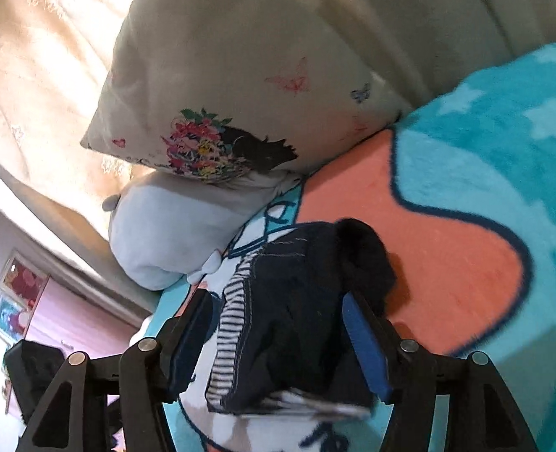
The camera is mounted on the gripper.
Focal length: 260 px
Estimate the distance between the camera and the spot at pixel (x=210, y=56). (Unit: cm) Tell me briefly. 18.1 cm or so.
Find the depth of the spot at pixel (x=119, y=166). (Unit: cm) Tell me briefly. 52.0 cm from the camera.
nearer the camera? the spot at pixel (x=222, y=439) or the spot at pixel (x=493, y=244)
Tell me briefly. Should be the spot at pixel (x=493, y=244).
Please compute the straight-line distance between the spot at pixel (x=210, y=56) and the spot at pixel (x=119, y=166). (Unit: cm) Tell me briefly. About 46.5 cm.
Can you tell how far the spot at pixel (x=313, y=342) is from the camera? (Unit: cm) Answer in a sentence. Its depth is about 13.5 cm.
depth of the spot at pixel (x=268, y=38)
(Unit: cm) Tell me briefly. About 17.4 cm.
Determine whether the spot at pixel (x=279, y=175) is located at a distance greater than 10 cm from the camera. yes
